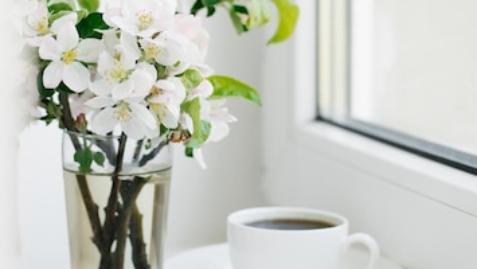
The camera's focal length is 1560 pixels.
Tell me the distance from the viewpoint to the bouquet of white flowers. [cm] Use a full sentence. The camera sees the bouquet of white flowers at a depth of 90.3 centimeters.
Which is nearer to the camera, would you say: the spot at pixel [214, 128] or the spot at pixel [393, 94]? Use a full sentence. Of the spot at pixel [214, 128] and the spot at pixel [393, 94], the one in front from the camera's view is the spot at pixel [214, 128].
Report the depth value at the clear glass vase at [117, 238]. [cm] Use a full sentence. From the viewpoint of this photo, the clear glass vase at [117, 238] is 97.3 centimeters away.
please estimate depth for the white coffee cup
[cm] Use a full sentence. From the lens, the white coffee cup is about 96.8 centimeters away.
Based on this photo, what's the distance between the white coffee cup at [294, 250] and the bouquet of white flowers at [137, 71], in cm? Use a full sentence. A straight line from the white coffee cup at [294, 250] to the bouquet of white flowers at [137, 71] would be 16.1 centimeters long.
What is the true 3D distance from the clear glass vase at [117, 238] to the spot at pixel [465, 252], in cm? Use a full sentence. The real-world distance between the clear glass vase at [117, 238] and the spot at pixel [465, 252] is approximately 21.4 centimeters.
